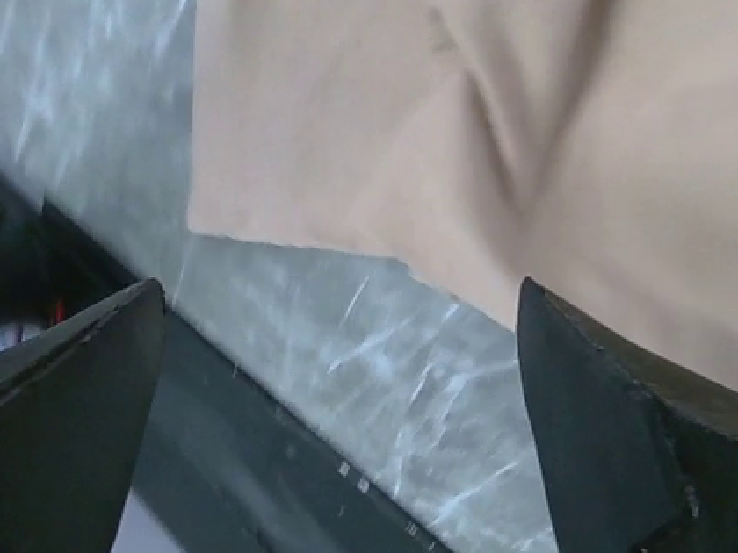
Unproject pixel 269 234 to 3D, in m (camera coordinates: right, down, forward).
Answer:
(-0.044, -0.019, 0.306)

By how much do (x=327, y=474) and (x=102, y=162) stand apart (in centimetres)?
21.5

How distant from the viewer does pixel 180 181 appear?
0.341 meters

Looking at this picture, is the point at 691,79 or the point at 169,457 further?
the point at 169,457

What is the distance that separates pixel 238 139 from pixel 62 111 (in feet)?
0.522

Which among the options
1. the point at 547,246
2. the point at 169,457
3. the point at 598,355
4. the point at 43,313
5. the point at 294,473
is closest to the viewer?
the point at 598,355

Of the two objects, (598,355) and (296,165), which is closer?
(598,355)

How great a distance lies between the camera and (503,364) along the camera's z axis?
0.243 m

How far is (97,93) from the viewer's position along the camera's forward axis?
375 mm

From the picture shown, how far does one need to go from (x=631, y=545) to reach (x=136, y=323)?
91 mm

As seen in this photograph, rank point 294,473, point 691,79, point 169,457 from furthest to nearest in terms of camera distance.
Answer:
point 169,457 > point 294,473 > point 691,79

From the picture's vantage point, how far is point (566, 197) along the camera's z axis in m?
0.217

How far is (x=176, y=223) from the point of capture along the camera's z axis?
0.348 meters

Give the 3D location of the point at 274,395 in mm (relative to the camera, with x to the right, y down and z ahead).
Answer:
(-43, 54, 321)

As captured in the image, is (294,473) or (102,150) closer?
(294,473)

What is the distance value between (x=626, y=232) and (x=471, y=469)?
4.17 inches

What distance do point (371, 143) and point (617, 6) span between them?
3.98 inches

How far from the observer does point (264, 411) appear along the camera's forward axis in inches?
12.76

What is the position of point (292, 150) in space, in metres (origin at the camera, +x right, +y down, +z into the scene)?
(-0.032, -0.054, 0.289)

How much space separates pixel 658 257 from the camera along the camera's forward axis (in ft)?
0.666

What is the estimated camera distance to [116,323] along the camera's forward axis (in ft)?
0.399

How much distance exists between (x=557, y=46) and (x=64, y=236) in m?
0.323

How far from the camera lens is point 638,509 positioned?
0.283 feet
